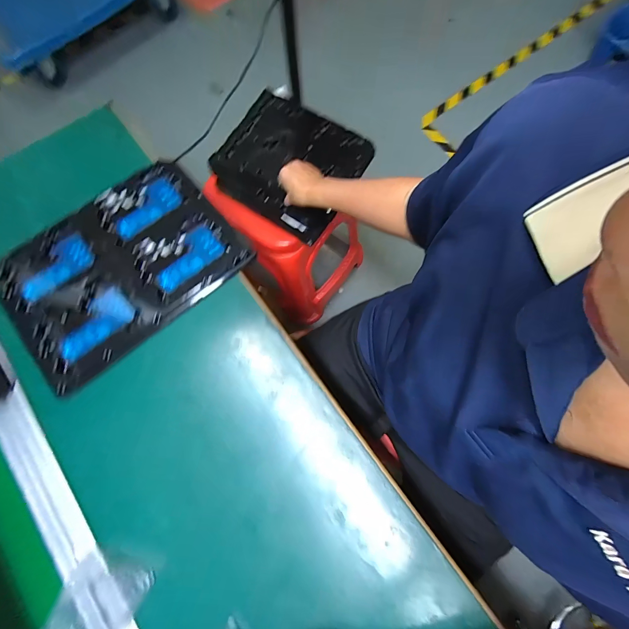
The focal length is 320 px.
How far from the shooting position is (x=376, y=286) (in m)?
1.109

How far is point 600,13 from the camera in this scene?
1.260 meters

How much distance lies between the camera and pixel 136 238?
45.6cm

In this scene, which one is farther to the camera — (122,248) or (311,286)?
(311,286)

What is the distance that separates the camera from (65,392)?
399 mm

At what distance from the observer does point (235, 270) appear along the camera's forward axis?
437 millimetres

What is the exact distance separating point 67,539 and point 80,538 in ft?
0.042

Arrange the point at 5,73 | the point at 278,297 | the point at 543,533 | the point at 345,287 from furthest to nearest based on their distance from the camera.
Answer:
1. the point at 5,73
2. the point at 345,287
3. the point at 278,297
4. the point at 543,533

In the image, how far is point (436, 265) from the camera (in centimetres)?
25.2

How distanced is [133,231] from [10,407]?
0.868 ft

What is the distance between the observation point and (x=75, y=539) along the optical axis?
0.367 m

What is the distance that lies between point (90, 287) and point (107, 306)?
3.7 centimetres

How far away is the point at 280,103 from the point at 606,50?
1412 millimetres

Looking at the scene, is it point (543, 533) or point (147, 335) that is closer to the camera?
point (543, 533)

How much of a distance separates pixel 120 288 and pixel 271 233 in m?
0.373

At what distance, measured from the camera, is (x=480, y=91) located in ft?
4.242

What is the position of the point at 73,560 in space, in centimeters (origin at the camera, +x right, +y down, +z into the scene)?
(-25.1, 25.9, 35.7)

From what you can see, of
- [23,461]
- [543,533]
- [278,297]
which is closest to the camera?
[543,533]

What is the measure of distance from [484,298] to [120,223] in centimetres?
47.1

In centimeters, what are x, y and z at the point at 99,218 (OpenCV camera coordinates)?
(-29.5, -13.5, 46.3)

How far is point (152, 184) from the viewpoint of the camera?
46.9cm

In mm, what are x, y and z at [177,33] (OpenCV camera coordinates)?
(-594, -1245, 1437)

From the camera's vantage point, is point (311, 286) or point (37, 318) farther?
point (311, 286)
